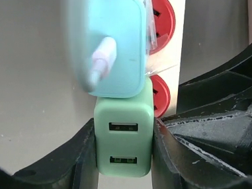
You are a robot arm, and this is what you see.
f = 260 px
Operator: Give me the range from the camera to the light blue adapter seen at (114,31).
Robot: Its depth is about 3.8 inches.
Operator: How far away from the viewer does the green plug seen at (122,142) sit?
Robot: Around 4.6 inches.
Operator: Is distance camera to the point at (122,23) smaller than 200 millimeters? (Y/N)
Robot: Y
